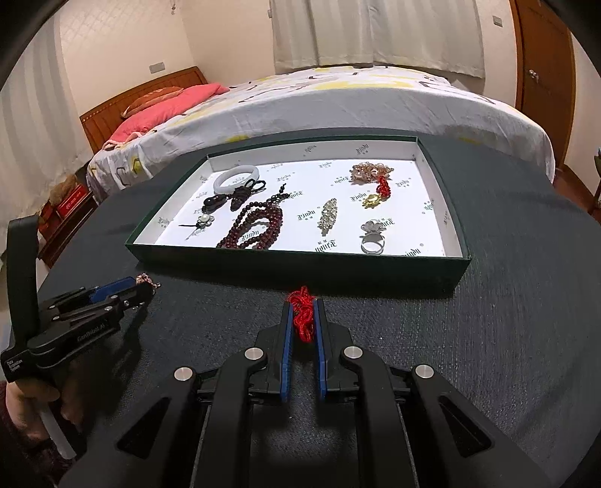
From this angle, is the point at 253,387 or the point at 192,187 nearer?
the point at 253,387

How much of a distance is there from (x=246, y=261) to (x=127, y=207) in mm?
388

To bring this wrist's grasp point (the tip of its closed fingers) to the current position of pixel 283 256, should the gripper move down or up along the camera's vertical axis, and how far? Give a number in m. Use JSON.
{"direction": "up", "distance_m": 0.033}

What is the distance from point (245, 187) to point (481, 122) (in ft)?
1.65

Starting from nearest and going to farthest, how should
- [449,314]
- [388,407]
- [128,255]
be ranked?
1. [388,407]
2. [449,314]
3. [128,255]

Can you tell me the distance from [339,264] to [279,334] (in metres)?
0.07

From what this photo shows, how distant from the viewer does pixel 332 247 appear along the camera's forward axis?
0.19 metres

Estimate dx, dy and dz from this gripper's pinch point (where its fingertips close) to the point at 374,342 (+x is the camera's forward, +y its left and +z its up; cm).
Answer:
(0.5, -4.4, -2.2)

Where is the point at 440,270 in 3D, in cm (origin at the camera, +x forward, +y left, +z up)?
(13.1, -8.9, -1.2)

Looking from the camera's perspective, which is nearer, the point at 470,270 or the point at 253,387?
the point at 253,387

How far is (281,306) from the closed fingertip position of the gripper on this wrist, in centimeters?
4.0

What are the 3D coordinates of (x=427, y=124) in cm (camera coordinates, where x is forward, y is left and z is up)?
(38.4, -26.2, 27.0)

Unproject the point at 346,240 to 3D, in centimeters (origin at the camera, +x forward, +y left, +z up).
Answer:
(19.7, -3.6, 1.0)

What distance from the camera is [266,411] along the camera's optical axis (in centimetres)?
11.4

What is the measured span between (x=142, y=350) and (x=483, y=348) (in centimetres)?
26.7

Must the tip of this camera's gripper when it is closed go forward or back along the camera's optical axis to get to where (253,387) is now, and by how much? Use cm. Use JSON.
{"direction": "back", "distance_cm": 6.6}

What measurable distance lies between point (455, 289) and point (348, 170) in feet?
0.64

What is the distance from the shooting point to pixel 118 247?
0.896 feet

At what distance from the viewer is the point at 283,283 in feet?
0.59

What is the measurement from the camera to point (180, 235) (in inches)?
9.87

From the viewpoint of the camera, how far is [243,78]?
1615 mm

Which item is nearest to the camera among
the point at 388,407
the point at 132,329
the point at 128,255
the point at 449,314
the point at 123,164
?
the point at 388,407

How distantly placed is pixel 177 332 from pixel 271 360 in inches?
5.13

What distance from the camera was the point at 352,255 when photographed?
0.453 feet

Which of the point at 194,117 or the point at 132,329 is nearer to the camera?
the point at 132,329

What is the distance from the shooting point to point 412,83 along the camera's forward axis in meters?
0.46

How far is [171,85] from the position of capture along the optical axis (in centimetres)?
135.8
